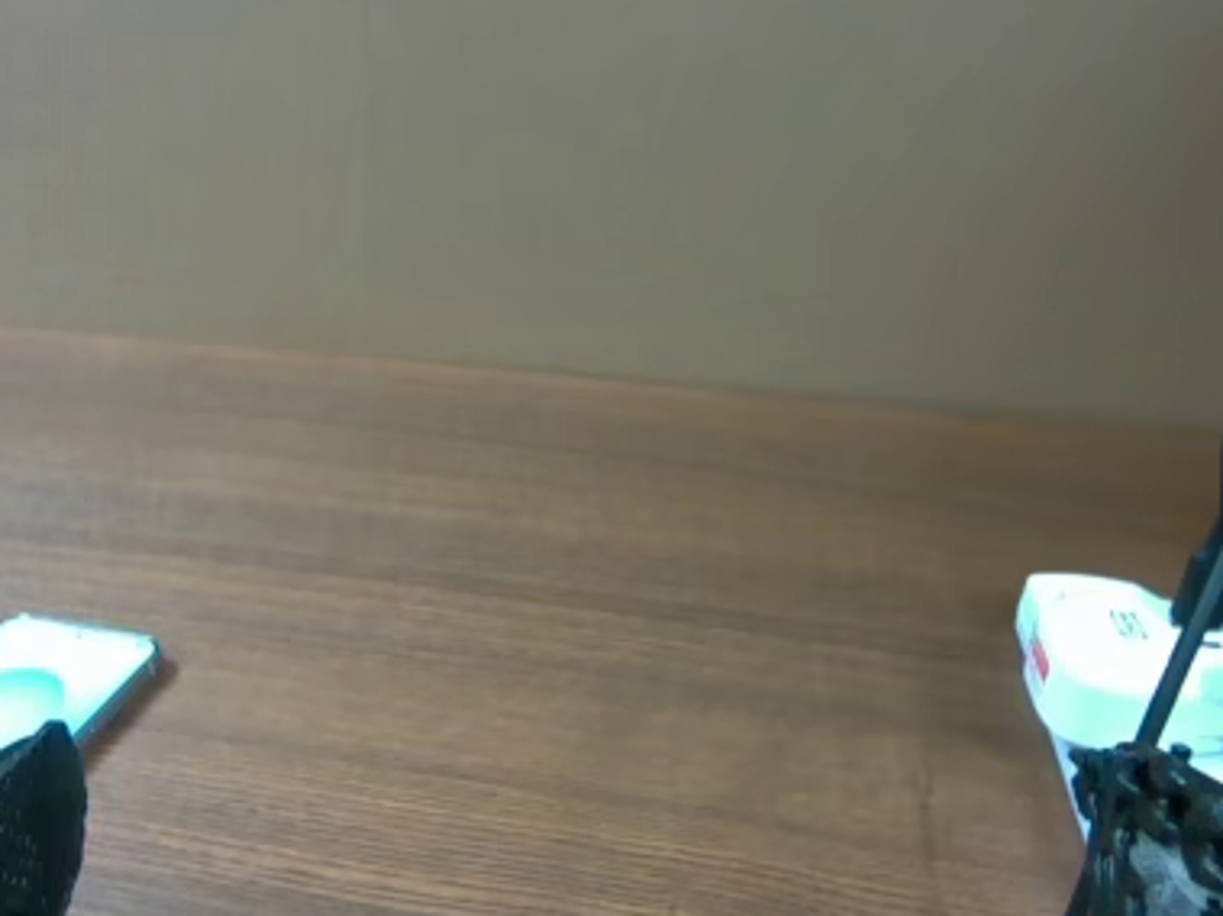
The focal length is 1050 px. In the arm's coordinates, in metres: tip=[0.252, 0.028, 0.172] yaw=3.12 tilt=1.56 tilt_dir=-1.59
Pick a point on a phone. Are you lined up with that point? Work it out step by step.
Phone: at (53, 669)
Where the gripper would land if lowered straight down: below the image
Gap right in the image ≈ -0.187 m
Gap up in the image ≈ 0.224 m
Image right, in the arm's axes = (cos(yaw), sin(yaw)) = (cos(3.12), sin(3.12)) = (-1.000, 0.022)
Image up, in the arm's axes = (-sin(yaw), cos(yaw)) = (-0.022, -1.000)
Move = gap right × image right + gap up × image up = -0.187 × (-1.000, 0.022) + 0.224 × (-0.022, -1.000) = (0.182, -0.228) m
New position = tip + move = (0.252, 0.028) + (0.182, -0.228) = (0.434, -0.200) m
Distance to move = √(0.182² + (-0.228)²) = 0.292 m
Lined up (within 0.02 m)? 0.292 ≥ 0.02, so no
